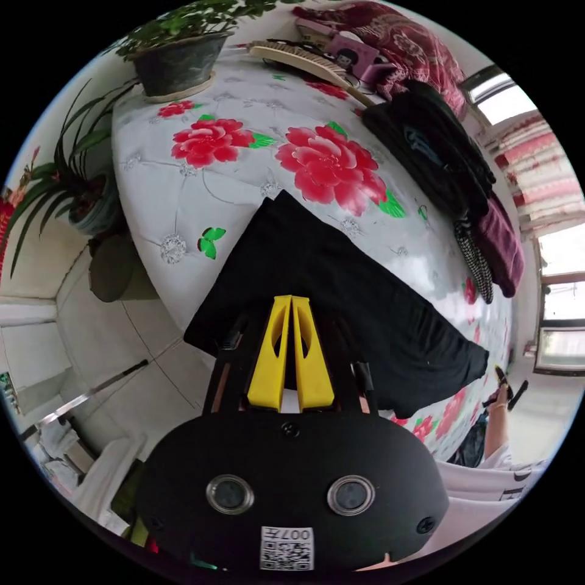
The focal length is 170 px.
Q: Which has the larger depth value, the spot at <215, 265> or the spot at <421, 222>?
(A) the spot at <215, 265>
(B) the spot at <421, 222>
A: B
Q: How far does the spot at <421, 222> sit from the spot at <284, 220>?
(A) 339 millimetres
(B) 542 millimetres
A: A
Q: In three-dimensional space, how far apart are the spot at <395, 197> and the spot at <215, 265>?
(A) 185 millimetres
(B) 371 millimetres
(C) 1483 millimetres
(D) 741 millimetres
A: B
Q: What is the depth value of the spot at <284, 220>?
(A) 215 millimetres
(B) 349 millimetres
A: A
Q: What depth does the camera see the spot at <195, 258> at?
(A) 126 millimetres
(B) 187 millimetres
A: B
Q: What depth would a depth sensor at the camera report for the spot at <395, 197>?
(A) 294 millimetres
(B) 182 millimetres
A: A
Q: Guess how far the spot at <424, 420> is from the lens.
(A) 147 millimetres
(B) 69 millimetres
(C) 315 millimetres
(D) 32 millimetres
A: C
